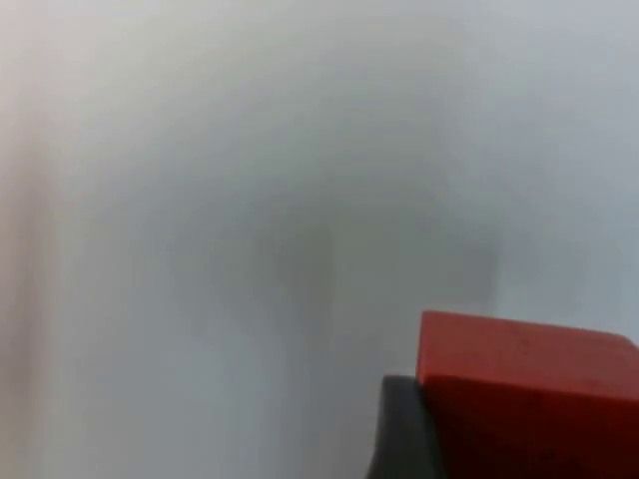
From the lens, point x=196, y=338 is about 10 in away.
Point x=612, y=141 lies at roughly 9 in from the camera.
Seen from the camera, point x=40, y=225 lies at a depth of 10 in.
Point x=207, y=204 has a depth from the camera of 10 in.
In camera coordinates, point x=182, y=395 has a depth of 10 in.
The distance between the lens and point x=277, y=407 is 10 in.
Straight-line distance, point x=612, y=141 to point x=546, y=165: 1 in.
